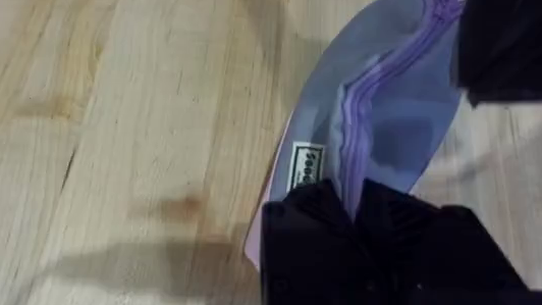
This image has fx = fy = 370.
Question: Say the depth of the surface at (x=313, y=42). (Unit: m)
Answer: 0.316 m

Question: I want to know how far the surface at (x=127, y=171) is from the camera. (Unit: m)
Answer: 0.249 m

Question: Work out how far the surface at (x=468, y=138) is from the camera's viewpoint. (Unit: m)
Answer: 0.307 m

